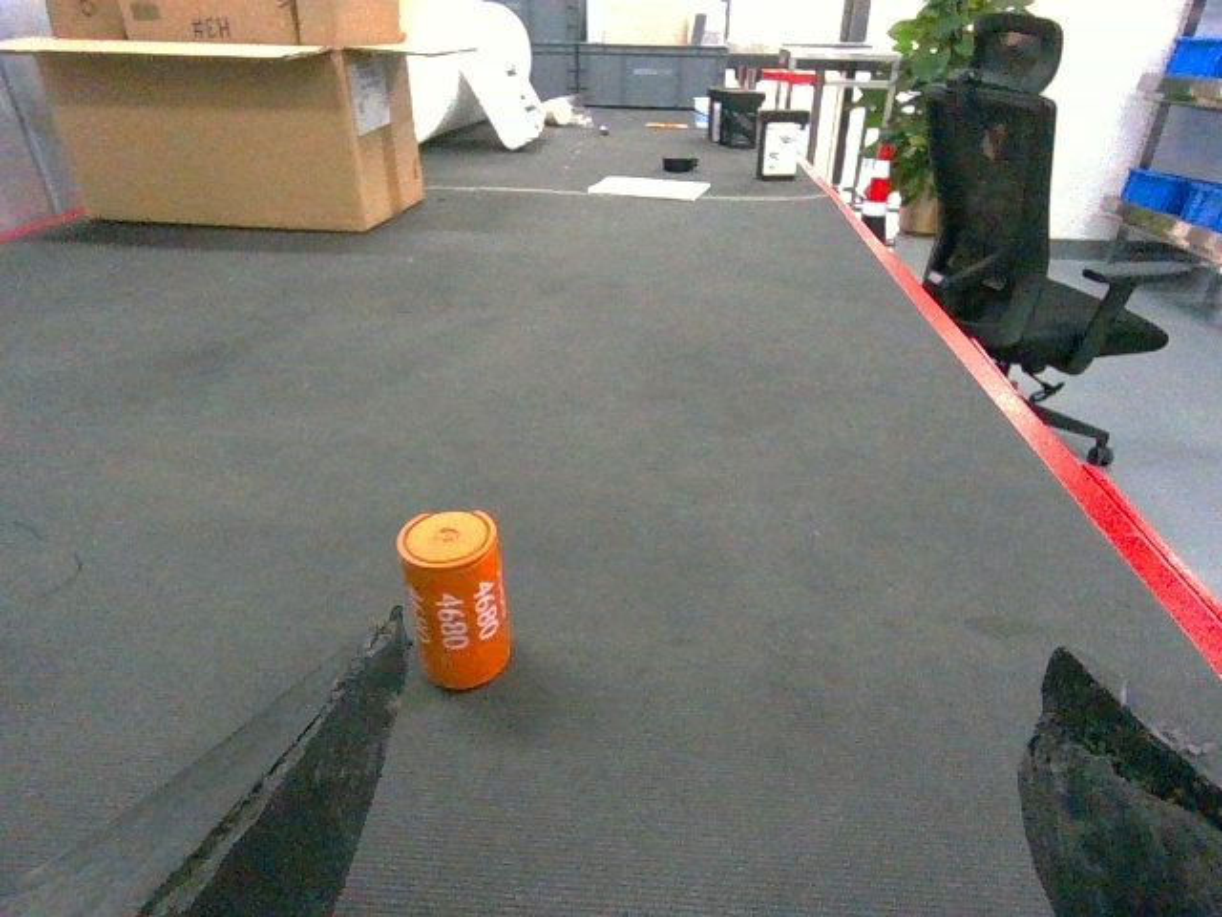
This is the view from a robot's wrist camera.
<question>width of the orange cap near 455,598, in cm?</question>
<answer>4.2 cm</answer>
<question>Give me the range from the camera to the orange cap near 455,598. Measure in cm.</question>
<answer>34.9 cm</answer>
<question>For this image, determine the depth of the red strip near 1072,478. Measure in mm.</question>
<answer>580 mm</answer>
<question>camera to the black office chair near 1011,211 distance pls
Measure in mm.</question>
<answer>1795 mm</answer>
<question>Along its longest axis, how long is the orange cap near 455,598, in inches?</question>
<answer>3.6 in</answer>
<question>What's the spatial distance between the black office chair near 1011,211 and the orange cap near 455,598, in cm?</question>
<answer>187.8 cm</answer>
